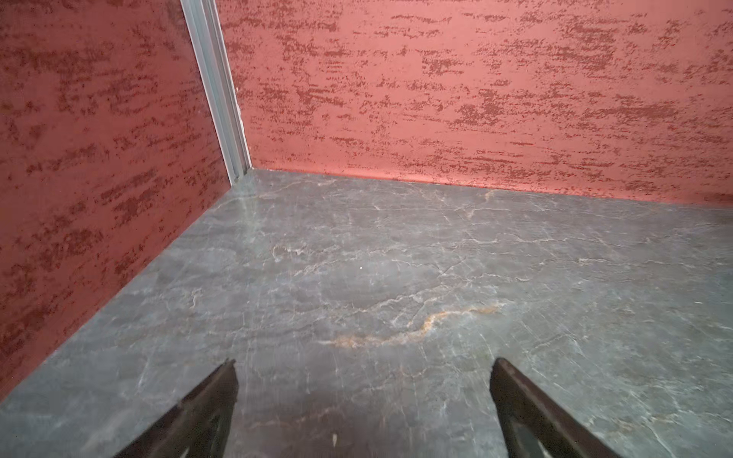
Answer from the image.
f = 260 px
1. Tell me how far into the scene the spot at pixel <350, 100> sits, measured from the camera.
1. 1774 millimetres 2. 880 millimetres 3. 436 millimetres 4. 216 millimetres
3. 436 millimetres
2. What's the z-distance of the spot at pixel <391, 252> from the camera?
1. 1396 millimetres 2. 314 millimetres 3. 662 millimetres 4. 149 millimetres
2. 314 millimetres
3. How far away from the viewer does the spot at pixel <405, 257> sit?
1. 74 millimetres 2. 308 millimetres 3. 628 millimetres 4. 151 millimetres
2. 308 millimetres
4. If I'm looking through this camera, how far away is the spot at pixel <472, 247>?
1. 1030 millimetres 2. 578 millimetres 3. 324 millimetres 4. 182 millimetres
3. 324 millimetres
